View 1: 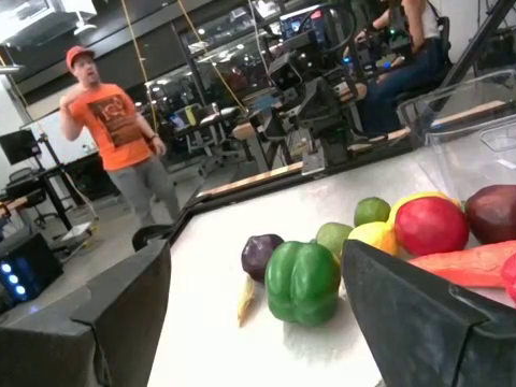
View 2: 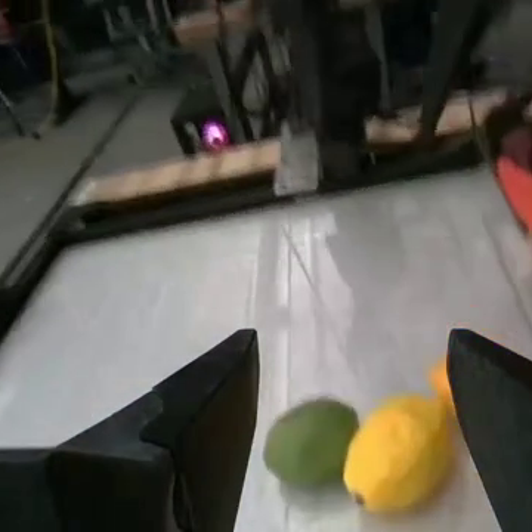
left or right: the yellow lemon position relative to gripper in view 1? Right.
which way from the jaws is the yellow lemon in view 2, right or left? Right.
